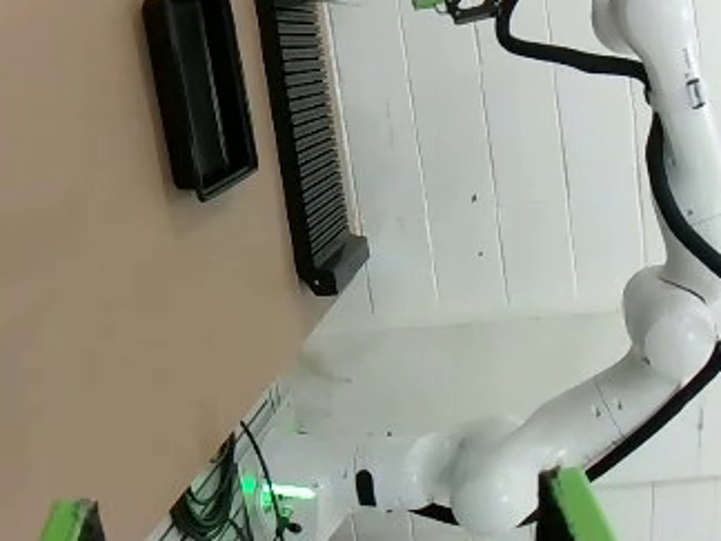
how much further is the surface at (408, 58) than the surface at (459, 497) from the cam
[A] 1.0 meters [B] 0.6 meters [C] 0.4 meters [D] 0.2 meters
A

Range to the surface at (532, 161)?
[A] 2.1 meters [B] 1.4 meters [C] 3.1 meters [D] 0.9 meters
A

Using depth, how far is the surface at (702, 473) from the surface at (459, 497)?
[A] 2.2 meters [B] 1.4 meters
B

What's the camera depth reading for the surface at (450, 30)?
[A] 3.9 meters [B] 2.0 meters
B

Guess how far the surface at (702, 473) is from the lens.
[A] 5.6 meters [B] 2.1 meters [C] 3.4 meters
B

Guess how far the surface at (408, 250) is from the lens.
[A] 2.2 meters [B] 4.5 meters [C] 3.1 meters
A

Depth to the surface at (428, 148), please.
[A] 1.4 meters [B] 2.1 meters
B

